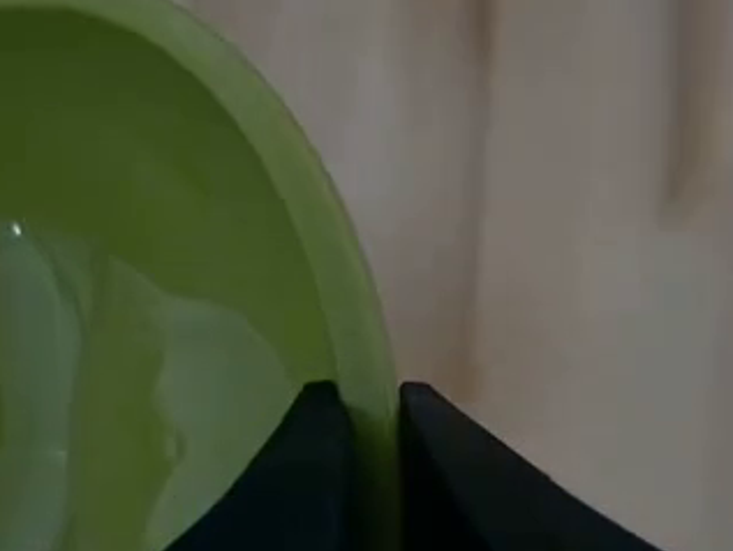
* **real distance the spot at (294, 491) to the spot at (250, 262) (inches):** 3.3
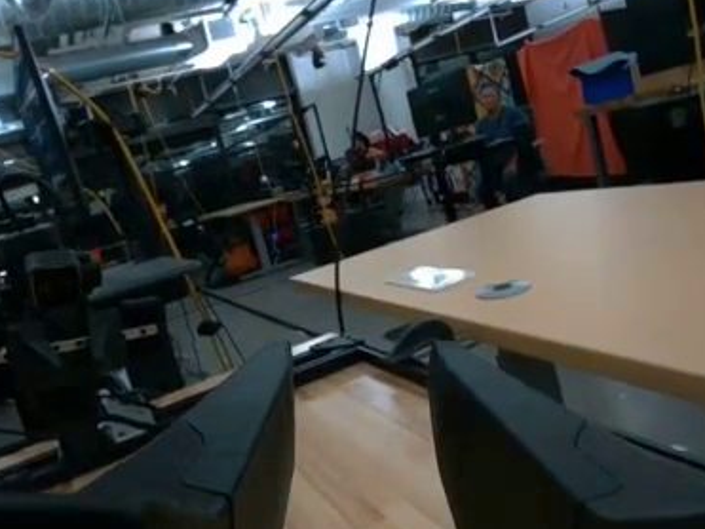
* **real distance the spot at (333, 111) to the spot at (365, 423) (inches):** 215.9
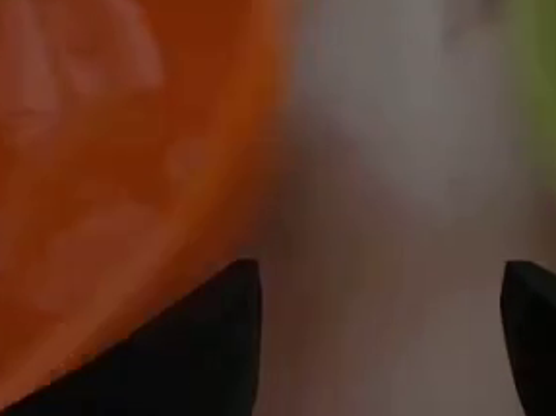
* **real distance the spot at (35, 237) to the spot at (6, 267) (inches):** 0.5
